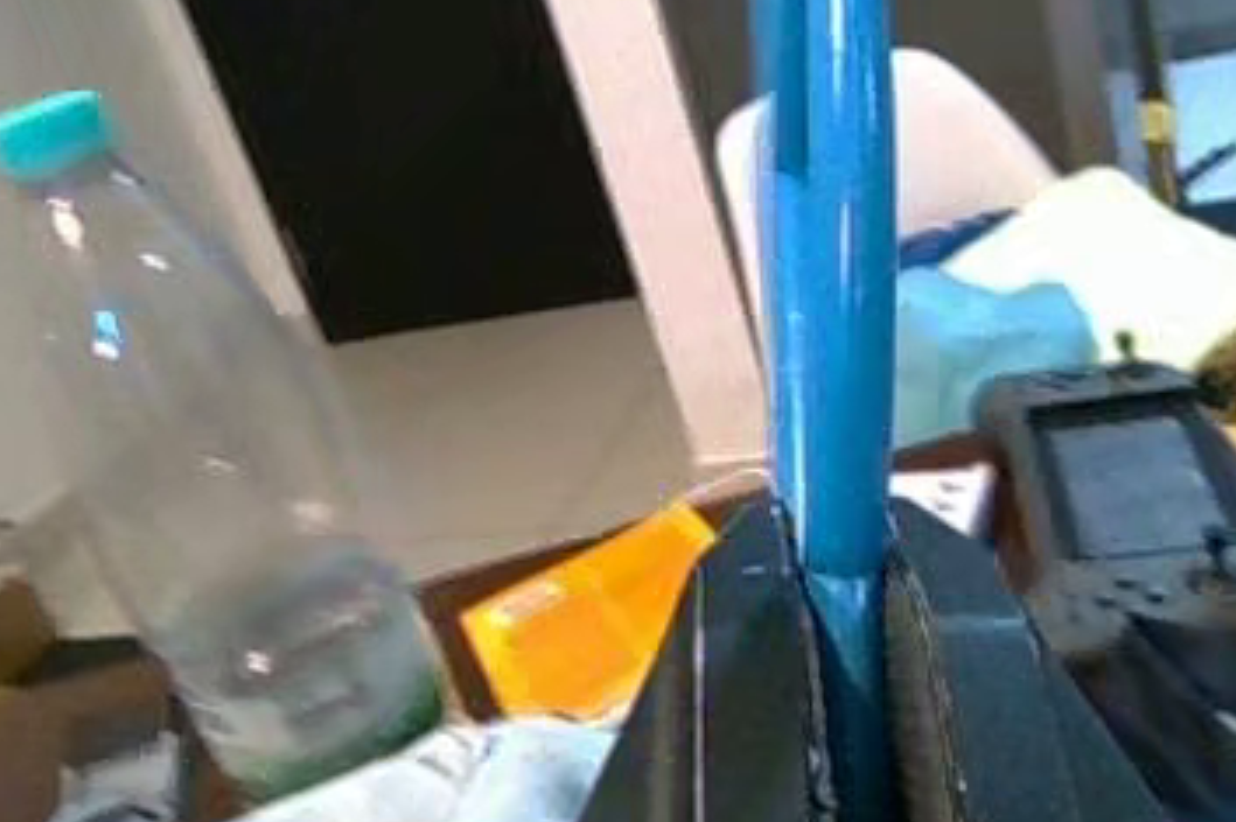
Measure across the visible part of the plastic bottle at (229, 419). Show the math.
Physical span ≈ 7.5 cm
Edge pixels: (75, 478), (331, 382)
Span in the image = √((331 − 75)² + (478 − 382)²) = 273 px
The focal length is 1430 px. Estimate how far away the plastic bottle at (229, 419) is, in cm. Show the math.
Distance = focal length × physical span ÷ span in the image = 1430 × 7.5 ÷ 273 = 39.3 cm
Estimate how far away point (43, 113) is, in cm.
37.9
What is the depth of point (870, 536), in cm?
9.2
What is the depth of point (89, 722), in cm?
63.2
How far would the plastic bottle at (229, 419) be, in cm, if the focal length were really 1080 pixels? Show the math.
Distance = focal length × physical span ÷ span in the image = 1080 × 7.5 ÷ 273 = 29.7 cm
